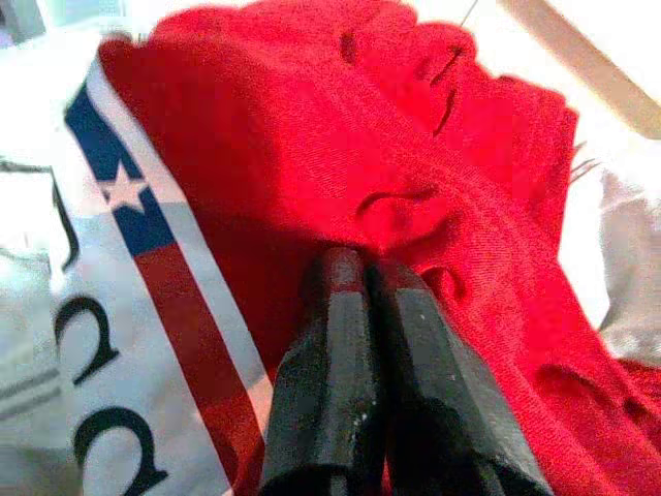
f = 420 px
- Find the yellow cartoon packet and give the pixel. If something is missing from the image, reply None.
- None
- For this image, determine the depth of pixel x=239, y=339.
- 9.1 centimeters.
- how far away is pixel x=624, y=188 from the camera in this shot
- 18.9 centimeters.
